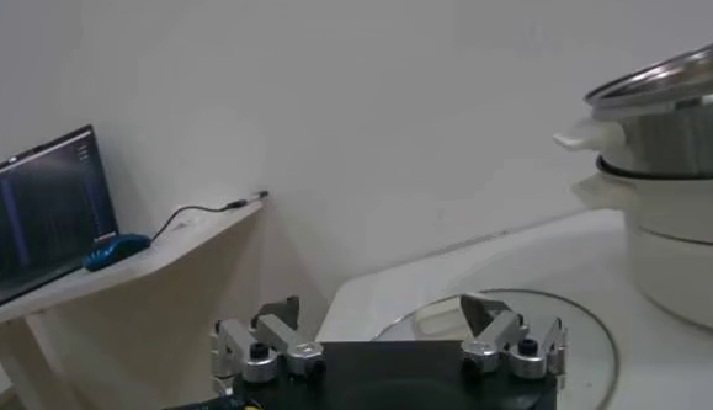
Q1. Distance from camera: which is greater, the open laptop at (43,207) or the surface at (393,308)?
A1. the open laptop at (43,207)

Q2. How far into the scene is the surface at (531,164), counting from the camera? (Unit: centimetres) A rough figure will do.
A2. roughly 70 cm

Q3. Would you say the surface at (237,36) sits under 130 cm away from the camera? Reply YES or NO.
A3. YES

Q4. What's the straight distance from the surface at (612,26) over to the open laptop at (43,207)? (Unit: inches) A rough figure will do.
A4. roughly 44 in

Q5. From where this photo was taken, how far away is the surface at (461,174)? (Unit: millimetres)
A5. roughly 725 mm

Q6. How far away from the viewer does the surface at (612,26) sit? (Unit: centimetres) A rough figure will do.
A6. roughly 63 cm

